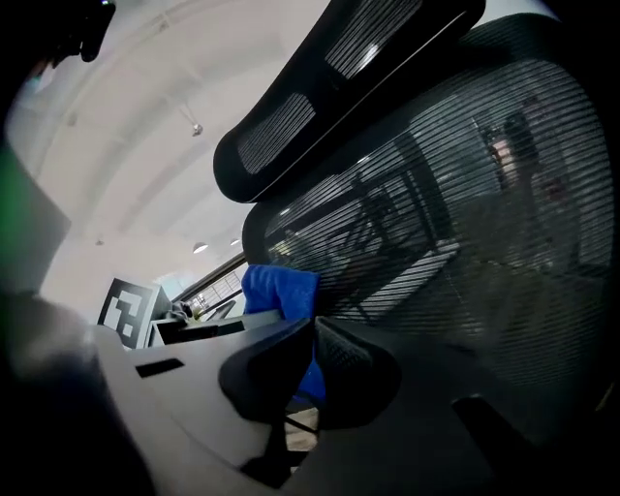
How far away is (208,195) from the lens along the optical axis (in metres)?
3.736

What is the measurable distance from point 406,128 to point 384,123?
1.7cm

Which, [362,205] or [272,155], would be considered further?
[272,155]

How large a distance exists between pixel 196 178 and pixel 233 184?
14.401 ft

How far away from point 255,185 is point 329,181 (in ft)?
0.351

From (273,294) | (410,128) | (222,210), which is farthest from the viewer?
(222,210)

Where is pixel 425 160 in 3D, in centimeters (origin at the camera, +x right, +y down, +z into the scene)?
(7.7, -6.0, 8.0)

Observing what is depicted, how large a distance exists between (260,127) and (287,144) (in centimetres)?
6.3

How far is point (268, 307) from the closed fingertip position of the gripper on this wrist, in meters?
0.061

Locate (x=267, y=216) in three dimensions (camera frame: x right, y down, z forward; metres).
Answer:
(-0.071, -0.045, 0.212)

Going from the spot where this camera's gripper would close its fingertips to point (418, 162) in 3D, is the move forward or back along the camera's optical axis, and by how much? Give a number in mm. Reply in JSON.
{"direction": "back", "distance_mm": 23}

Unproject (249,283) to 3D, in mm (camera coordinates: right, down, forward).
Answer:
(-74, 42, 154)

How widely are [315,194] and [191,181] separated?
4.541 metres

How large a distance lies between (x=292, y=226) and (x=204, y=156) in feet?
13.310

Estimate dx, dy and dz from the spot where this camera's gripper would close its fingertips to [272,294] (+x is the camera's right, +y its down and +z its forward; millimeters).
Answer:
(-37, -4, 38)

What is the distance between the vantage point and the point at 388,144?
9.2 centimetres

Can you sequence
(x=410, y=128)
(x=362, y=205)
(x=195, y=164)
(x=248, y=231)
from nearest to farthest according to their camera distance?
(x=410, y=128)
(x=362, y=205)
(x=248, y=231)
(x=195, y=164)

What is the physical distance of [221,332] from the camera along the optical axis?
10.8cm

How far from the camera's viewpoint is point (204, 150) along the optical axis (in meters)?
2.474

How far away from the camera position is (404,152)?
0.287 feet

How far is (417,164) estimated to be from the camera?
3.34 inches

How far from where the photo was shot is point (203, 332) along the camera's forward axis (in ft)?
0.336

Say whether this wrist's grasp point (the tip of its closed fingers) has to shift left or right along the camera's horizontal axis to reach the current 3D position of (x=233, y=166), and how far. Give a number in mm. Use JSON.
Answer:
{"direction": "left", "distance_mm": 110}

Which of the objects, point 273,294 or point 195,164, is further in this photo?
point 195,164

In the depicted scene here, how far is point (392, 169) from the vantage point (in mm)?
98

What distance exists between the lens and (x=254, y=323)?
0.126m

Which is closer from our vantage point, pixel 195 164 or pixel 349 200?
pixel 349 200
